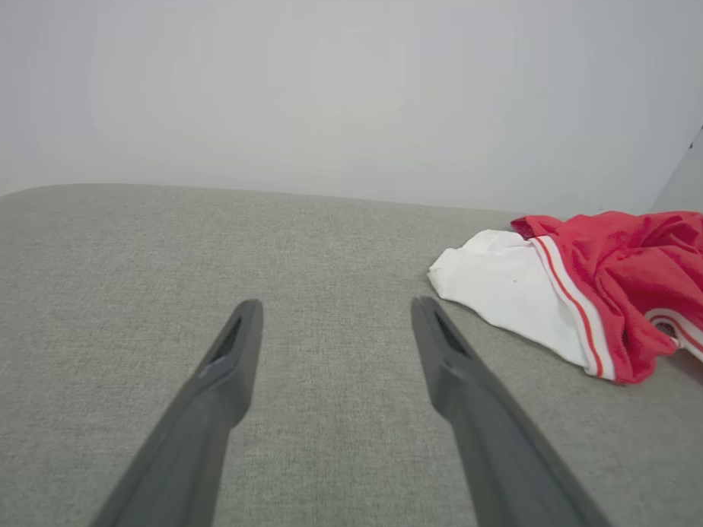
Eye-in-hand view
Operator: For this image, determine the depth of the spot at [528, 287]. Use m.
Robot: Approx. 0.315 metres.
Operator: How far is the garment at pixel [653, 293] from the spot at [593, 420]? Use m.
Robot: Approx. 0.120 metres.
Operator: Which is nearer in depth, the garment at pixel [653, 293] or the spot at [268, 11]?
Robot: The garment at pixel [653, 293].
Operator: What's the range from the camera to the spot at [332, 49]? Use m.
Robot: Approx. 0.460 metres.
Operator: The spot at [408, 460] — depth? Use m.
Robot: Approx. 0.195 metres.
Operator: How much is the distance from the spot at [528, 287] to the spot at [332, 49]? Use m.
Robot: Approx. 0.366 metres.
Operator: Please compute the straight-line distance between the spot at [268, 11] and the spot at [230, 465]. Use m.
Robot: Approx. 0.471 metres.
